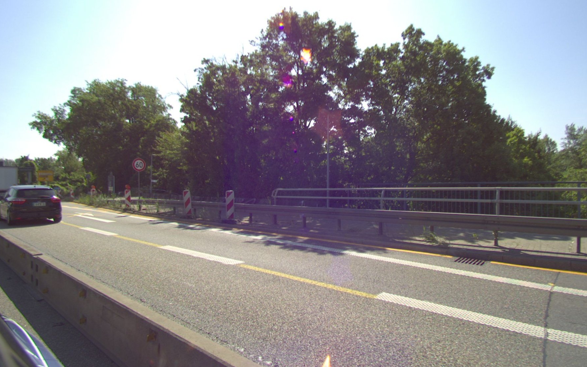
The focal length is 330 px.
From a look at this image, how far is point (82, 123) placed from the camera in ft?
160

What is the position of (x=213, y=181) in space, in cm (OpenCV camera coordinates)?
(-546, -12, 2261)

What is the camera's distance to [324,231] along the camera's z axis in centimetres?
1003

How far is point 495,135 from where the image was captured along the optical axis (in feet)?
38.9

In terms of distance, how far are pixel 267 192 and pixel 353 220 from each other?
10936 millimetres

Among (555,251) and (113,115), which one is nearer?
(555,251)

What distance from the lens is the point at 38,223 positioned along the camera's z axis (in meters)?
12.4

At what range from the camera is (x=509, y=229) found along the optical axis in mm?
6444

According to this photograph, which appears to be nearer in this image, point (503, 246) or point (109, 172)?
point (503, 246)

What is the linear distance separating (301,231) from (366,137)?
7.19 metres

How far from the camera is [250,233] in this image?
10664 mm

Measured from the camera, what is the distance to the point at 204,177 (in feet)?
80.0

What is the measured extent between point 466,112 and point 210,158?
15.4 meters

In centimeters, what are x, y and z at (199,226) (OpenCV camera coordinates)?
(-362, 162, 1279)

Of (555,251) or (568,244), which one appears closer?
(555,251)

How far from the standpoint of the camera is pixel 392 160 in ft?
47.6

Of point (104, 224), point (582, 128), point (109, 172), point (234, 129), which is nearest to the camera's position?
point (104, 224)

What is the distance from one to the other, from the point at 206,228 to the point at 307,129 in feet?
24.0

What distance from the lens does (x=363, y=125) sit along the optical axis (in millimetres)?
13497

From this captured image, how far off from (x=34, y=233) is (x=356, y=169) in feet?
41.4

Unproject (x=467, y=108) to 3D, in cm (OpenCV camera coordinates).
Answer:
(673, -281, 1271)

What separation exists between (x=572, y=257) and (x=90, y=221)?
17516 mm

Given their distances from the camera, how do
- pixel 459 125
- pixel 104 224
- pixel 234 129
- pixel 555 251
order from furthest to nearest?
1. pixel 234 129
2. pixel 104 224
3. pixel 459 125
4. pixel 555 251
